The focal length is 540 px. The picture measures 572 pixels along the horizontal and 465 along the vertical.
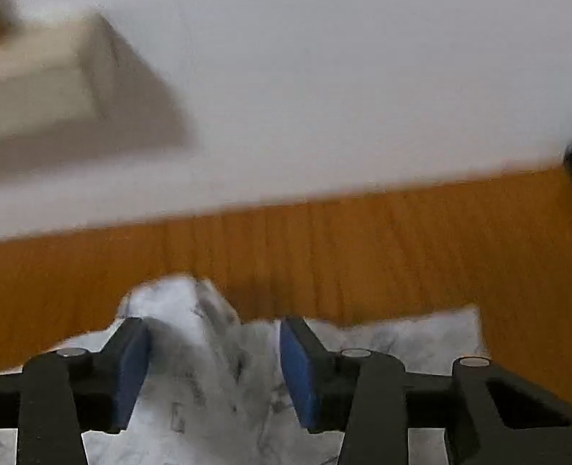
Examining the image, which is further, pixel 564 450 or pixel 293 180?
pixel 293 180

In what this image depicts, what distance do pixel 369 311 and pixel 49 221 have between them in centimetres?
17.1

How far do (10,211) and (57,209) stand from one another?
0.03m

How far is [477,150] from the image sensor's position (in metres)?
0.27

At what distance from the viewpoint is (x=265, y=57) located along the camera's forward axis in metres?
0.22

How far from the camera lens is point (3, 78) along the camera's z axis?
0.18 meters

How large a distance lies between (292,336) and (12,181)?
0.19m

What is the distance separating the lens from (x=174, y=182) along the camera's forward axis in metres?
0.26

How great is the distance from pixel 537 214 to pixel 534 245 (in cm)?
2.1

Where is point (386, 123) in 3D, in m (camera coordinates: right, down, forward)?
(0.048, -0.051, 0.251)

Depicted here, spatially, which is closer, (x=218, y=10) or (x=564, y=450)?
(x=564, y=450)

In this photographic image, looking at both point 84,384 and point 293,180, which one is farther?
point 293,180

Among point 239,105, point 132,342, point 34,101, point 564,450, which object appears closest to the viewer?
point 564,450

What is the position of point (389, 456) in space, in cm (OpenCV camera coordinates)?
(1.5, 3.0, 6.8)

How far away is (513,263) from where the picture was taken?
0.24 metres

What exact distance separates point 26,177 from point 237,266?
115 millimetres

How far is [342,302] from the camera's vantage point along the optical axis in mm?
242

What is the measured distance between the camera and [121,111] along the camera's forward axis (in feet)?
0.75

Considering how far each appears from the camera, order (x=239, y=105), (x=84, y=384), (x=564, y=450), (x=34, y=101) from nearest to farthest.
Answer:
1. (x=564, y=450)
2. (x=84, y=384)
3. (x=34, y=101)
4. (x=239, y=105)

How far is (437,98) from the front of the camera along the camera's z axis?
0.800 feet

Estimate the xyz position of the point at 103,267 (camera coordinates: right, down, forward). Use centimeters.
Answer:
(-9.4, 1.9, 26.9)

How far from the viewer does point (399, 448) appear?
2.77 inches

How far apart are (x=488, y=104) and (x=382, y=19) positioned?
0.244 feet
